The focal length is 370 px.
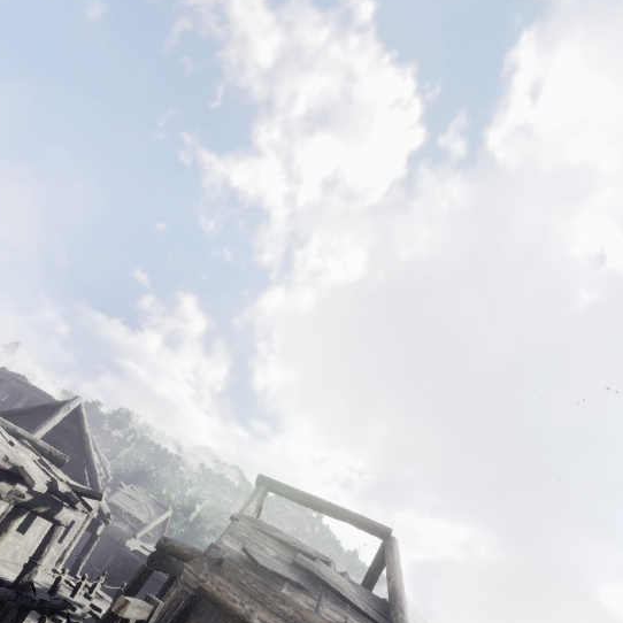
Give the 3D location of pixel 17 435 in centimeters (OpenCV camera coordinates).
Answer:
(-1018, 432, 1273)

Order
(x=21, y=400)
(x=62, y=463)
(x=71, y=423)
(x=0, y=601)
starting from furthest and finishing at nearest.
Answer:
(x=21, y=400), (x=71, y=423), (x=62, y=463), (x=0, y=601)

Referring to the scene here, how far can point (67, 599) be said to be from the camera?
12.9 m

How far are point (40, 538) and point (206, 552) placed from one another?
10301 mm

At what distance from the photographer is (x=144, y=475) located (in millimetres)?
46352

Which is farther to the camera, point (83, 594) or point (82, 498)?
point (83, 594)

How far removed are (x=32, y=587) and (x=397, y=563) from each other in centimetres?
1163

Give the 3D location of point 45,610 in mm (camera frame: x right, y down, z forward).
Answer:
(-8996, 10158, 12314)

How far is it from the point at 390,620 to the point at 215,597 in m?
4.24

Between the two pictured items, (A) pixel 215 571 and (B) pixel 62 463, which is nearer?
(A) pixel 215 571

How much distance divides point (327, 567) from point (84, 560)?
557 inches

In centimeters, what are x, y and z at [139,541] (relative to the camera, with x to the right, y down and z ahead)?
(-1240, 1671, 2635)

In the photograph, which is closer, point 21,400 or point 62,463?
point 62,463

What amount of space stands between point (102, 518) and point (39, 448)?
710 centimetres

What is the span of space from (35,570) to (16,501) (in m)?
3.07

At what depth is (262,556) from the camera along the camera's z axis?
28.4 feet

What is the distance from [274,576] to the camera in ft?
27.8

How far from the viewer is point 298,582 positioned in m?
8.45

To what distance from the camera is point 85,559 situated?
1708 cm

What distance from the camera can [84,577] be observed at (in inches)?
540

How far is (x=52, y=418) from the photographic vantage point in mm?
16950

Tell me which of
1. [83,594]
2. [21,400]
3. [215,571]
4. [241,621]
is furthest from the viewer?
[21,400]

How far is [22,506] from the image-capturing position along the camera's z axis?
10.1m
